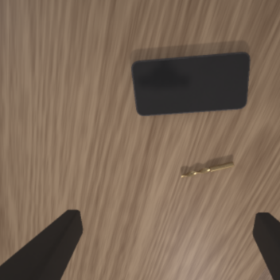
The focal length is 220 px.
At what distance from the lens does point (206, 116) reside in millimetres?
304

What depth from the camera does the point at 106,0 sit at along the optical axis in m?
0.266

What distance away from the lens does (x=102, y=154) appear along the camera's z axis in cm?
34.4

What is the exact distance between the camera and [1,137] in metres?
0.350

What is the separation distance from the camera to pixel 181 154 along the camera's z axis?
0.330 meters

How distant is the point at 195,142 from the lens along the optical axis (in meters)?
0.321

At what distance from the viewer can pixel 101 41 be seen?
28.4 cm

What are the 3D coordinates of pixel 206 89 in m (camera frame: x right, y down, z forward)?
(0.087, -0.066, 0.283)

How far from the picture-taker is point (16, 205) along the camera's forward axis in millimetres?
397

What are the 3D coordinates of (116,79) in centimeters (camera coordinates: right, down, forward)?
(-2.9, -7.9, 29.9)

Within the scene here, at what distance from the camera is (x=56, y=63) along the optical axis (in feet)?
0.984

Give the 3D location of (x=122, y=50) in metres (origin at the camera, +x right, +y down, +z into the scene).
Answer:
(-0.021, -0.112, 0.285)
